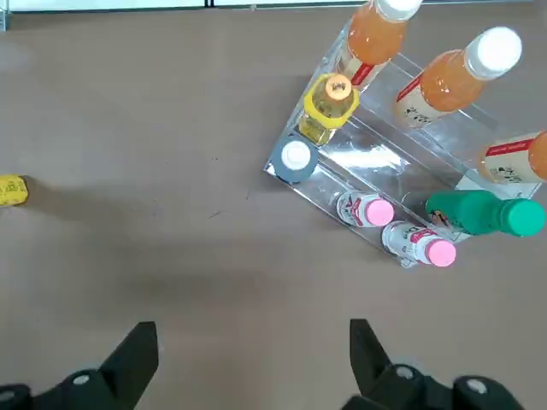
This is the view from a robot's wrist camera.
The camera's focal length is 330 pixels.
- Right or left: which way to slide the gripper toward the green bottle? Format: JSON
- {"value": "right"}
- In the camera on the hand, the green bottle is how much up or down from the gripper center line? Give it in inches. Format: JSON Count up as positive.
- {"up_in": 0.5}
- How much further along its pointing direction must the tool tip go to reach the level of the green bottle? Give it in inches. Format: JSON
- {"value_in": 11.4}
